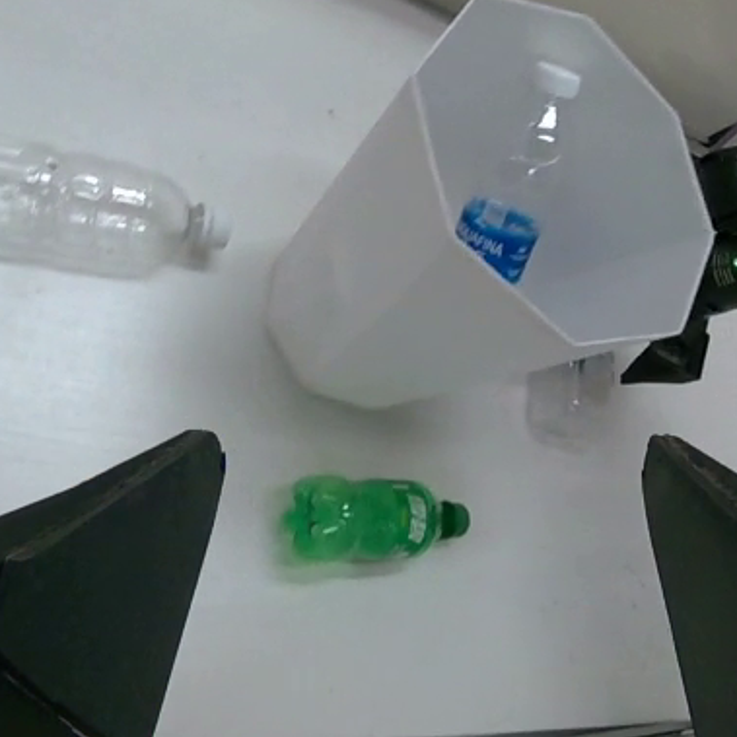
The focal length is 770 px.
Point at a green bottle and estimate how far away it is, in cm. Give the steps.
Location: (368, 520)
Edges: (375, 481), (375, 559)
Size in pixels = 559 - 481 = 78 px
Real size ~ 5.7 cm
Distance from the camera = focal length * real size / size in pixels = 770 * 5.7 / 78 = 56.3 cm
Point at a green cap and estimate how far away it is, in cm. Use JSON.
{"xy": [456, 520], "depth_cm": 63.3}
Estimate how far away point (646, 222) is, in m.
0.519
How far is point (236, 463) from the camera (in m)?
0.570
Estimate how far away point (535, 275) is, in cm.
58.6
